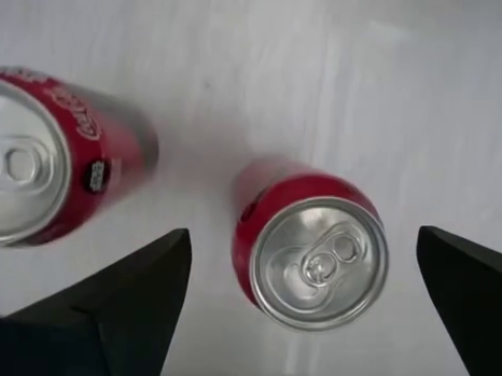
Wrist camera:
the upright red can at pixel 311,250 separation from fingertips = 1.5 centimeters.
